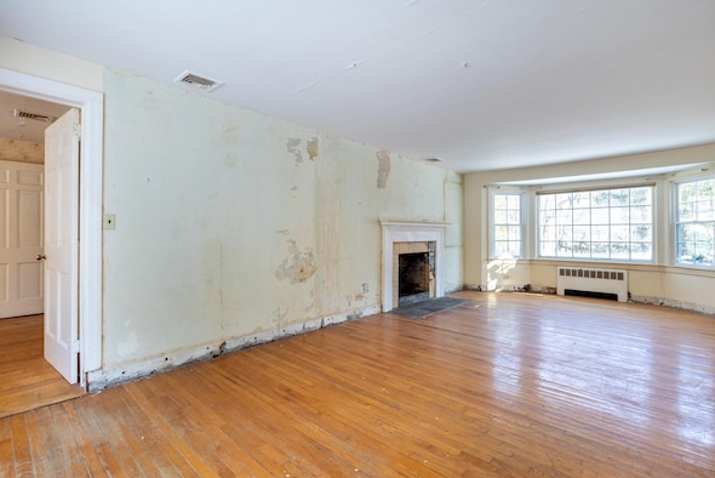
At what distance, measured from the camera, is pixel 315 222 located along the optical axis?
13.9 ft

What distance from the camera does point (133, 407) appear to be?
2.38 m

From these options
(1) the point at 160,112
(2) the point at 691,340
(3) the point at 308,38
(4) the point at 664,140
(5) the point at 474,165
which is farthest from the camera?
(5) the point at 474,165

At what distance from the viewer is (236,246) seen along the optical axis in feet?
11.4

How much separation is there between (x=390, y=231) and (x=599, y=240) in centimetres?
408

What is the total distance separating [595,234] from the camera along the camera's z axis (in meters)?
6.39

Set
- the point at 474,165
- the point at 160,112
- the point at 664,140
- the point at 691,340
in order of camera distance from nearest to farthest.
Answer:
the point at 160,112 < the point at 691,340 < the point at 664,140 < the point at 474,165

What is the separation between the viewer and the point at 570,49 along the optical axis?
2.33 m

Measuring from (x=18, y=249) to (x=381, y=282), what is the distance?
192 inches

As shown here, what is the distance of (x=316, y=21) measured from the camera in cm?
206

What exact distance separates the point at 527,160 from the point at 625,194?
1905 millimetres

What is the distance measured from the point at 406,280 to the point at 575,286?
313 cm

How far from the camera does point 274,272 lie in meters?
3.80

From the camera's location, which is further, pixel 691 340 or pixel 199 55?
pixel 691 340

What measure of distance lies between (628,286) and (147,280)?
7.12 meters

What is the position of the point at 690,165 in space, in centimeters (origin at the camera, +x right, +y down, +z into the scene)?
(485, -107, 502)

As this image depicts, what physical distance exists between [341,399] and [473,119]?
309 centimetres

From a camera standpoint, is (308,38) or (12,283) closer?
(308,38)

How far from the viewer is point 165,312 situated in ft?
9.79

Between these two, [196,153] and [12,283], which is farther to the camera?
[12,283]

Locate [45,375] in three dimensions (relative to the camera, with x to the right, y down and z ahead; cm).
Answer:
(-249, 109, 282)

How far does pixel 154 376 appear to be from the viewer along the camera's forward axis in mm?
2874

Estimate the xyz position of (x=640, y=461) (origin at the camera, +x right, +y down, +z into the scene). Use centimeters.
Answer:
(147, 116, 180)
